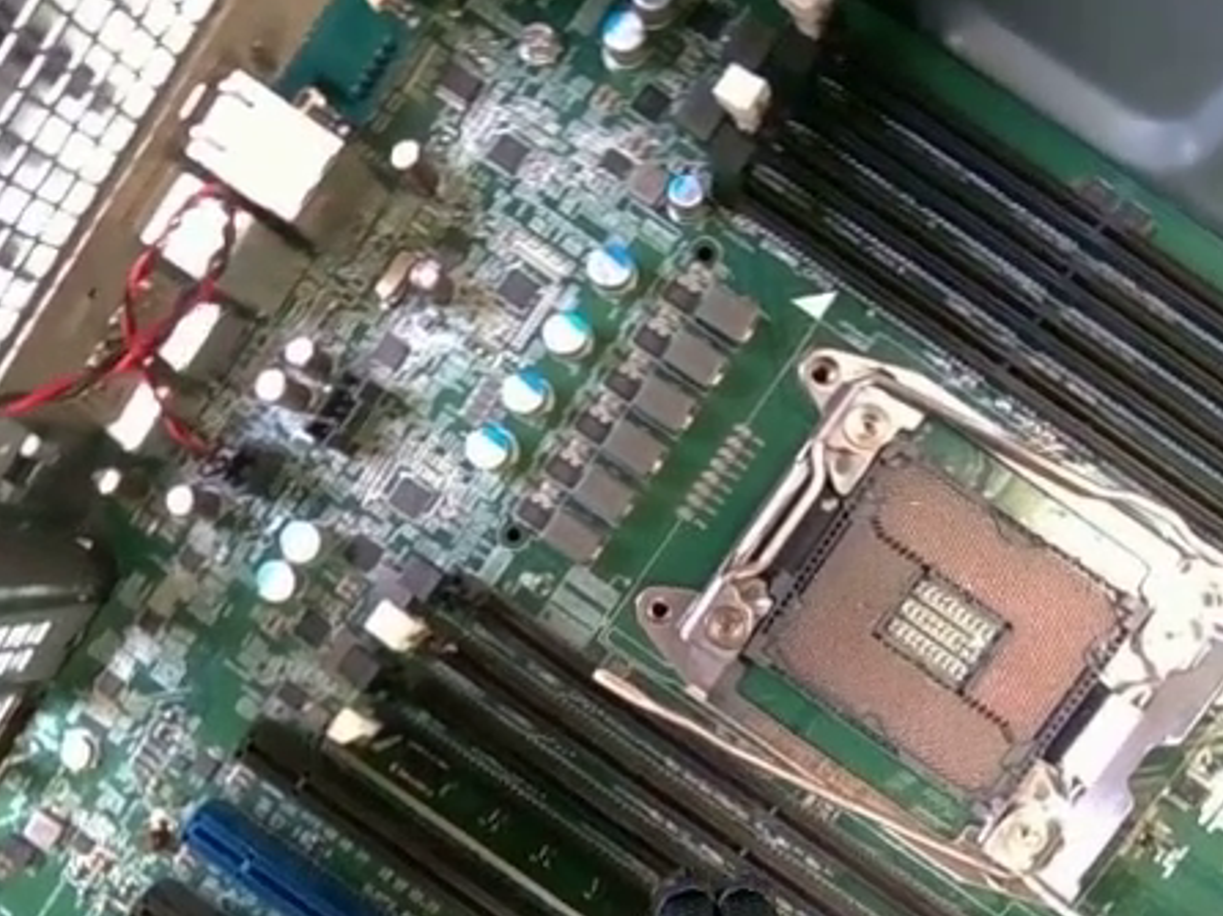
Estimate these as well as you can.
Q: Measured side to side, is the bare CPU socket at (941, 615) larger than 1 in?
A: Yes
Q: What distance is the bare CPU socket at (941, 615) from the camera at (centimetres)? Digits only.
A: 20.9
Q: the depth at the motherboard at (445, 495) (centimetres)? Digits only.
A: 21.5
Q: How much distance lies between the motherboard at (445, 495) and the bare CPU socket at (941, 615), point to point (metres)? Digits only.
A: 0.100
